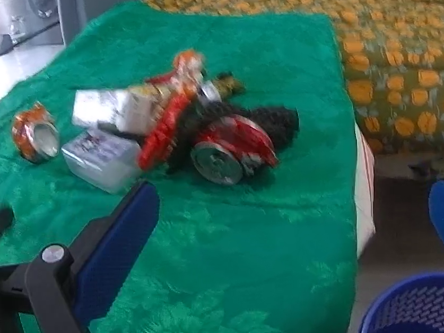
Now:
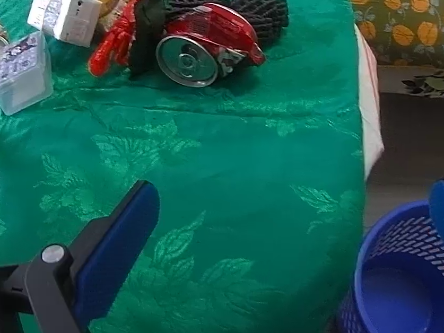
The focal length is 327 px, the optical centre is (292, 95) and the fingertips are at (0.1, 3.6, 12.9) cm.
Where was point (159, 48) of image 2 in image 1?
[194, 151]
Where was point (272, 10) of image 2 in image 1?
[285, 121]
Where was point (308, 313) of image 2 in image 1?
out of view
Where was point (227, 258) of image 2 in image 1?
[249, 310]
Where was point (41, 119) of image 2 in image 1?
[93, 199]
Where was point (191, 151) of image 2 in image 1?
[221, 233]
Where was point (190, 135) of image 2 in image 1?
[220, 221]
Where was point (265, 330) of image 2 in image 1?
out of view
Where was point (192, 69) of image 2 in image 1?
[221, 169]
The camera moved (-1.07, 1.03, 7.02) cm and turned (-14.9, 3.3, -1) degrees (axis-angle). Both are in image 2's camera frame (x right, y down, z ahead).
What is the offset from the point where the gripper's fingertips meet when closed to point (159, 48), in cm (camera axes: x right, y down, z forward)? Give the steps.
In image 1: (194, 151)
Lens distortion: too large to triangulate
Depth: about 24.2 cm
Right of the camera: about -10.5 cm
Down from the camera: about -3.7 cm
Offset = (right, down, depth) - fingertips = (-10.5, -3.7, 24.2) - (0.1, 3.6, 12.9) = (-10.6, -7.3, 11.3) cm
Between the fingers? no
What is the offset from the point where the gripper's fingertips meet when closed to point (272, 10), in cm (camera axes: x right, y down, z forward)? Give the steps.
In image 1: (285, 121)
Lens distortion: small
Without the rotation = (285, 121) rotated by (14.9, -3.3, 1) degrees = (266, 35)
Parallax in y = 35 - 10 = 25 px
Pixels from centre = 35 - 95 = -60 px
Depth = (focal length * move down - pixels from centre * move ahead) / parallax = (327 * 1.03 - (-60) * 7.02) / 25 = (336.81 - (-421.2)) / 25 = 758.01 / 25 = 30.3 cm
Right of the camera = (x - centre x) * depth / focal length = (272 - 292) * 30.3 / 327 = -1.9 cm
Down from the camera = (y - centre y) * depth / focal length = (10 - 95) * 30.3 / 327 = -7.9 cm
Offset = (right, down, depth) - fingertips = (-1.9, -7.9, 30.3) - (0.1, 3.6, 12.9) = (-2.0, -11.5, 17.4) cm
Between the fingers? no
